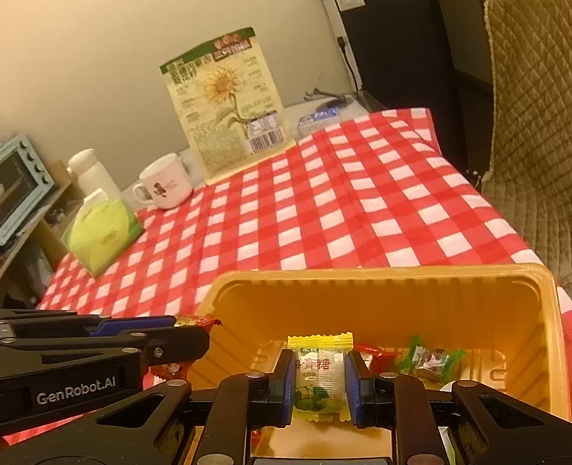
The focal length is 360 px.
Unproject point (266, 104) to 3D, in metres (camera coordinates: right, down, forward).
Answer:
(-0.039, -0.241, 0.646)

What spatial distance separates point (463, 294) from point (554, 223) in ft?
2.230

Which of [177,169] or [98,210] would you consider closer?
[98,210]

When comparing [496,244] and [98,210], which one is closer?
[496,244]

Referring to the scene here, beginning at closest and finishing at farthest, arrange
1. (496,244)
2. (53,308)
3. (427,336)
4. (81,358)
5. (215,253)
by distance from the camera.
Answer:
(81,358) → (427,336) → (496,244) → (215,253) → (53,308)

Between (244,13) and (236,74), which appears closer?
(236,74)

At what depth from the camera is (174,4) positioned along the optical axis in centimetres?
104.6

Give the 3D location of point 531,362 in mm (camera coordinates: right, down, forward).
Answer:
(147, 75, 167)

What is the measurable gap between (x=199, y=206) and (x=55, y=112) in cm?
110.1

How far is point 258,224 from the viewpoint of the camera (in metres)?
0.497

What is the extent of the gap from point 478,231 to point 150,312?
404mm

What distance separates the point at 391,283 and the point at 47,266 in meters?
1.397

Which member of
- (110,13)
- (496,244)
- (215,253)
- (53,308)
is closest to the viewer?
(496,244)

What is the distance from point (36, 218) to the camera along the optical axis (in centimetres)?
111.9

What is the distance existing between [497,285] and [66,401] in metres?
0.242

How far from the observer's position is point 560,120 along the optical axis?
1.858 feet

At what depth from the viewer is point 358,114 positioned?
2.213 ft

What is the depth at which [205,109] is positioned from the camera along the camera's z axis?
0.647 metres

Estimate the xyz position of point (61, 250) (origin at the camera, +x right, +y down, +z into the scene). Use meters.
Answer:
(-0.878, 0.043, 1.202)

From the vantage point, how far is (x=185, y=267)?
0.482 m

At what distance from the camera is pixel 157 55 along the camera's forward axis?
1152 mm

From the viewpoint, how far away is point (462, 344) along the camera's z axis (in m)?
0.237

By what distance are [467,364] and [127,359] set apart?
22.7cm
